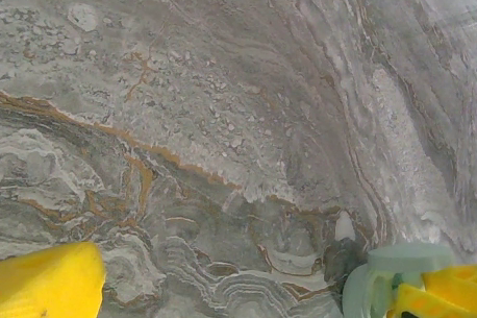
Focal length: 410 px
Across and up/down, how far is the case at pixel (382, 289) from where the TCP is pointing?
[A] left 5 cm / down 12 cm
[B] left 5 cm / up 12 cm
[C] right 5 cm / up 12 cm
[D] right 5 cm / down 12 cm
D
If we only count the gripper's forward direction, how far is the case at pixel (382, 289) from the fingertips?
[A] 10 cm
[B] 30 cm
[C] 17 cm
A
